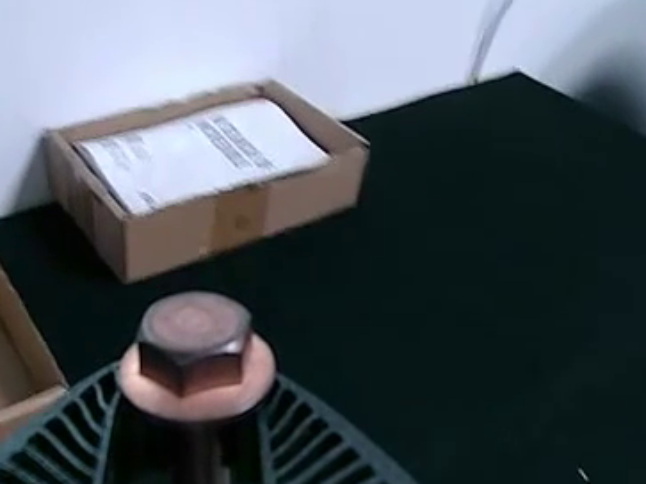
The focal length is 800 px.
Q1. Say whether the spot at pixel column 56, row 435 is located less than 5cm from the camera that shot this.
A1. nope

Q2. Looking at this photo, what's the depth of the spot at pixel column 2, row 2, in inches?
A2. about 17.4in

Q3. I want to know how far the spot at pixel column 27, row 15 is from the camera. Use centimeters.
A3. about 45.4cm

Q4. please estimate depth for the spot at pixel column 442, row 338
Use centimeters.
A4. about 47.6cm

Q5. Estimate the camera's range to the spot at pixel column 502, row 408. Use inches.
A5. about 17.3in

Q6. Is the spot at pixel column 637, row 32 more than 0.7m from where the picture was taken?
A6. yep

